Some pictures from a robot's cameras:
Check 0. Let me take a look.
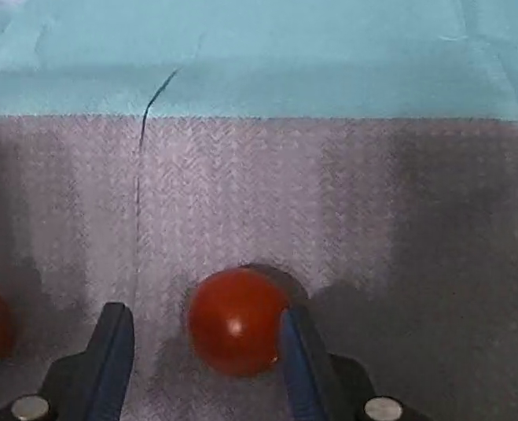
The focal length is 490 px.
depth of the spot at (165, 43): 0.213 metres
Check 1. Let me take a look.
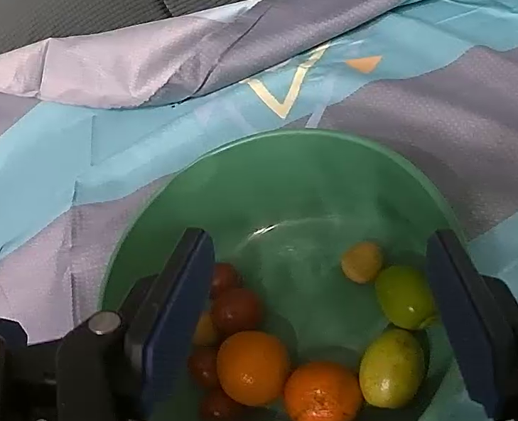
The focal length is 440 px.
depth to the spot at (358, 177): 0.259 metres
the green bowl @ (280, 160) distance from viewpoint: 0.276 metres
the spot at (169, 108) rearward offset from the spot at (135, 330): 0.364 metres
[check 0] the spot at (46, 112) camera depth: 0.164 metres
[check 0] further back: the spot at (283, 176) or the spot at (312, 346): The spot at (283, 176)
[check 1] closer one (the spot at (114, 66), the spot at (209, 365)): The spot at (209, 365)
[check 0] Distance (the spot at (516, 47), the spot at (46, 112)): 0.189 metres
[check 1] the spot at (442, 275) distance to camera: 0.104 metres
